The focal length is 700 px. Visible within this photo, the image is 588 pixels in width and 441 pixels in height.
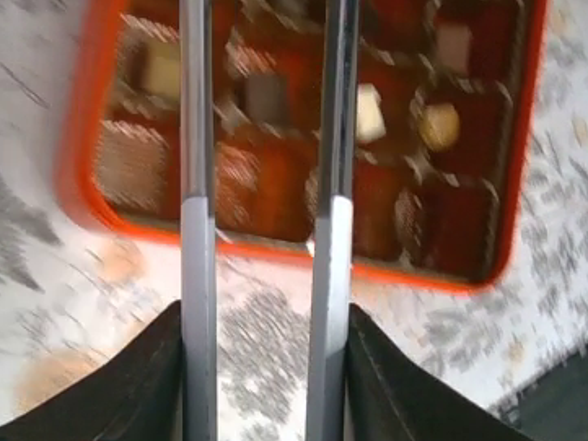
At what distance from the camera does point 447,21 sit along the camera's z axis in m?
0.32

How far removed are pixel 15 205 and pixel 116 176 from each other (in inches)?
1.57

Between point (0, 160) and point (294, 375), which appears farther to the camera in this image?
point (294, 375)

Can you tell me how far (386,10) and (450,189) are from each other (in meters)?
0.08

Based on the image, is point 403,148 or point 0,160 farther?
point 403,148

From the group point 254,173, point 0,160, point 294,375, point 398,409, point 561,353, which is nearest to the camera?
point 398,409

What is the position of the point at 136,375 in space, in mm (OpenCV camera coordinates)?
(-23, 23, 101)

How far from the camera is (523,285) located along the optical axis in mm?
386

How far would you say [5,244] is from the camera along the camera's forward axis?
0.27m

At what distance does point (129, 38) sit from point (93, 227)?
76 mm

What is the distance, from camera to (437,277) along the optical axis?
290mm

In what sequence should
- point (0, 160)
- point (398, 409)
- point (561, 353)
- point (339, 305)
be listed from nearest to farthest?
point (398, 409) → point (339, 305) → point (0, 160) → point (561, 353)

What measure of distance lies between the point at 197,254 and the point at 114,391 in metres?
0.04

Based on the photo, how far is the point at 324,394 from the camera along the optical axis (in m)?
0.12

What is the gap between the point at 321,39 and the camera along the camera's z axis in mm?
297

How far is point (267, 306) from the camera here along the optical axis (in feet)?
1.04

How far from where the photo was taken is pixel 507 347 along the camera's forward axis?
38.2 cm

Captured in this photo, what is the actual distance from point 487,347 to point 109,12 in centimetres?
25.9

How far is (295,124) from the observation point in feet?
0.98

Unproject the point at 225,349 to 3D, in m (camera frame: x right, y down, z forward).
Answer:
(-0.030, 0.056, 0.307)

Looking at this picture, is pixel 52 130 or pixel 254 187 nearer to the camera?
pixel 52 130

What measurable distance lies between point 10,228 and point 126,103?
6.6 centimetres

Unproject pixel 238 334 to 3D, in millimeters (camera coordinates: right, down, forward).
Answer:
(-25, 50, 309)
